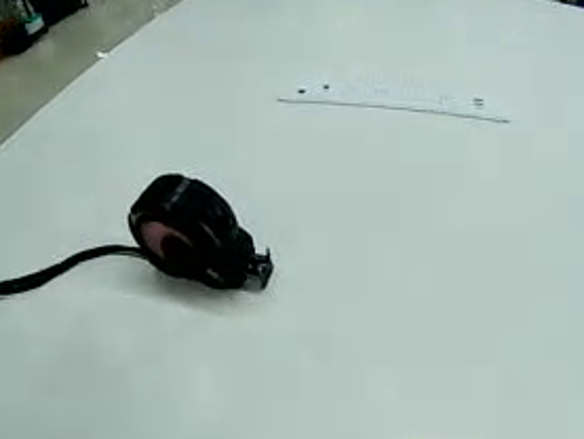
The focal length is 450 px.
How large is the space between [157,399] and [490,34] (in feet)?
2.440

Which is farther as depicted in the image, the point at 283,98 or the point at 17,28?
the point at 17,28

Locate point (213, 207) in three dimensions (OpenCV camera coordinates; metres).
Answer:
(-0.056, -0.009, 0.320)

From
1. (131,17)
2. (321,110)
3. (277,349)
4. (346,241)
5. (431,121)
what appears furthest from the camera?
(131,17)

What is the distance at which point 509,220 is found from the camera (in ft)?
1.224

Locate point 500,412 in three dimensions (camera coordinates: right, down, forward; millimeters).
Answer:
(143, 121, 253)

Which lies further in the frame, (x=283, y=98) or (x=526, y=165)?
(x=283, y=98)

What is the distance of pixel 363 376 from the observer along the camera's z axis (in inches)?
11.28

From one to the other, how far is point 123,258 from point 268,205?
0.145 m

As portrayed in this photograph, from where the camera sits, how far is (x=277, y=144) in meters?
0.492

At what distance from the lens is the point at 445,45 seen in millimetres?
652

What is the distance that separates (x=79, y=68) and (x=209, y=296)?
322.0 centimetres

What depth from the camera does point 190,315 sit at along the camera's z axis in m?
0.337

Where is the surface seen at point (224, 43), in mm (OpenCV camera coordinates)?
(-111, -318, 755)

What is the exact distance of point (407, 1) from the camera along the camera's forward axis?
2.739 feet

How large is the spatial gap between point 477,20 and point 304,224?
24.06 inches

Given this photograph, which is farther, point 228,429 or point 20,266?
point 20,266

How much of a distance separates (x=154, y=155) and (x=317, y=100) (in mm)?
214

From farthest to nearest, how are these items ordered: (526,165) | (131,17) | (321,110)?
(131,17) → (321,110) → (526,165)

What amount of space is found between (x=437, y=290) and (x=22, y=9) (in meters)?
5.197

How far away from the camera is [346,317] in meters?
0.322

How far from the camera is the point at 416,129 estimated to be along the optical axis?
486mm

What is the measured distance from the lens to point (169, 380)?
0.970ft
